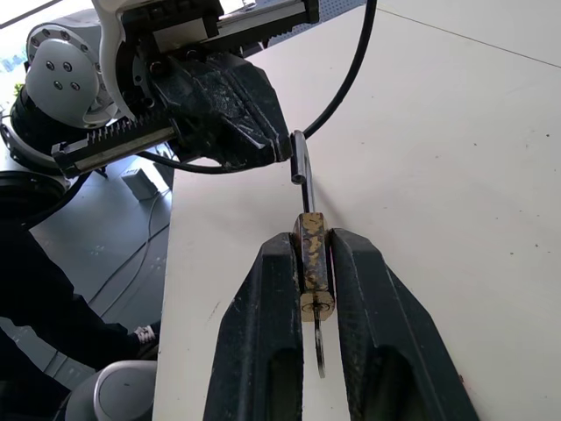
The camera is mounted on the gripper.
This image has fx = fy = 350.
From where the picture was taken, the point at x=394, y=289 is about 7 cm away.
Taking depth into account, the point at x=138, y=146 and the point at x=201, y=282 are 14 cm apart.
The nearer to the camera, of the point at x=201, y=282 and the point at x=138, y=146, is the point at x=138, y=146.
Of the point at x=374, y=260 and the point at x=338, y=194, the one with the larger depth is the point at x=338, y=194.
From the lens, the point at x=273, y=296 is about 7 cm away.
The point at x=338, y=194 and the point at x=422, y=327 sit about 22 cm from each other.
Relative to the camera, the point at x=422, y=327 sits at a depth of 6 cm.
